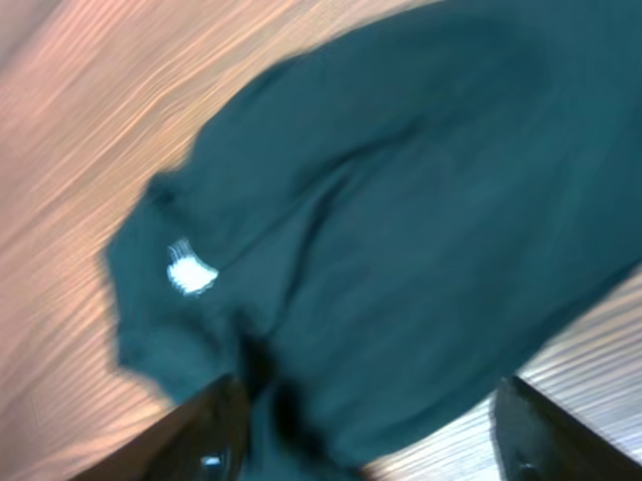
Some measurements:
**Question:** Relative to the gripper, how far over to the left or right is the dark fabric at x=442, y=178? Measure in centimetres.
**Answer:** Maybe 4.5 centimetres to the right.

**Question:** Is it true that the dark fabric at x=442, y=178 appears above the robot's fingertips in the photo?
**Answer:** Yes.

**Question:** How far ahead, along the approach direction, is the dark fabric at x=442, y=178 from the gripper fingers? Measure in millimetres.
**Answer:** Roughly 193 millimetres.

